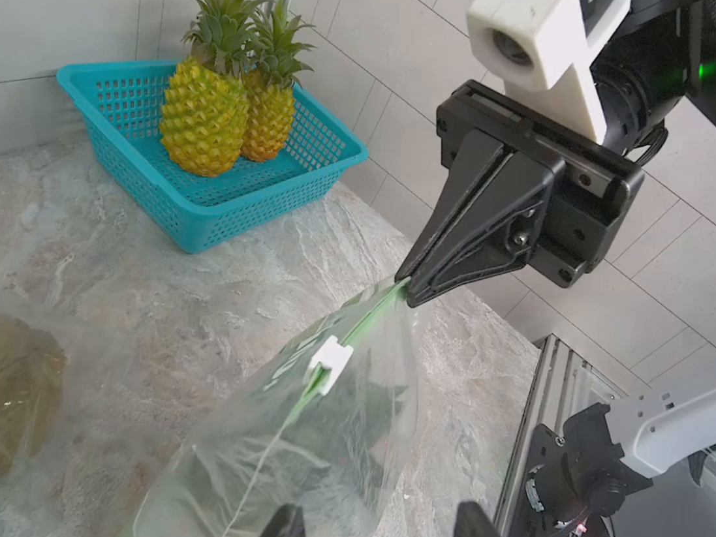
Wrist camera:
The teal basket @ [202, 211] is located 426 millimeters from the end effector's fingertips.
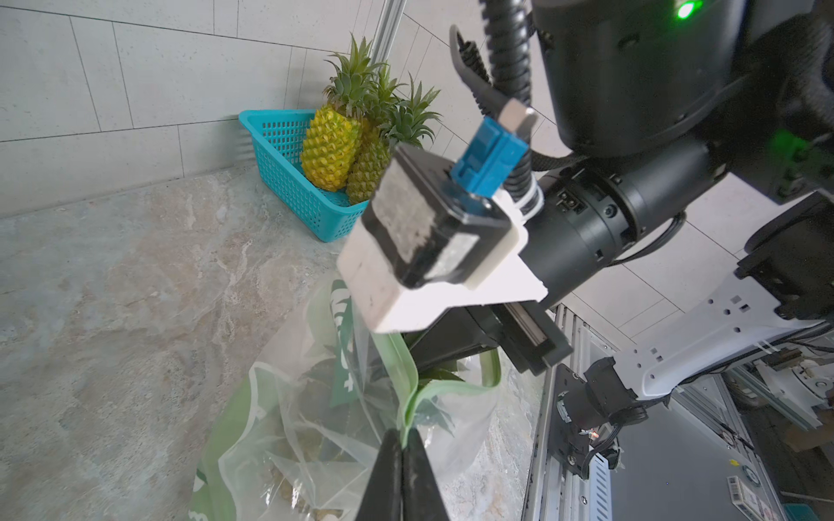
The turquoise plastic basket @ [322, 209] is located 419 millimeters from the end effector's fingertips.
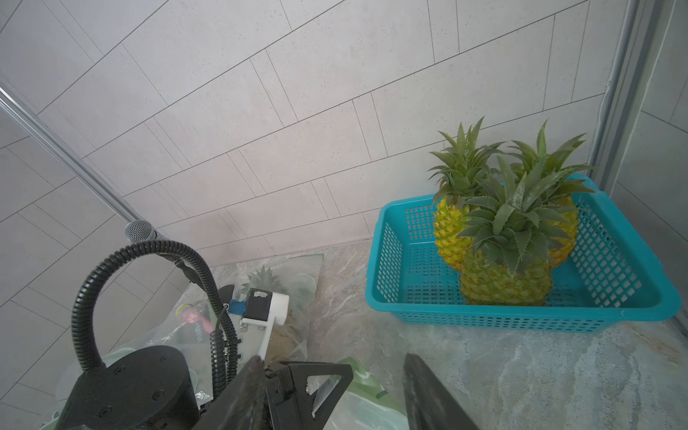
The pineapple @ [464, 169] is located 357 millimeters from the end effector's fingertips.
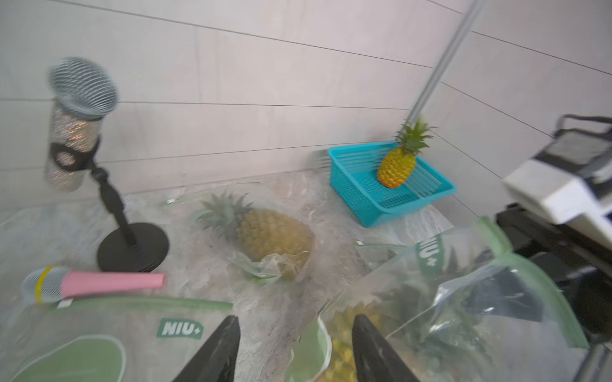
The pink microphone is located 420 millimeters from the end effector's fingertips.
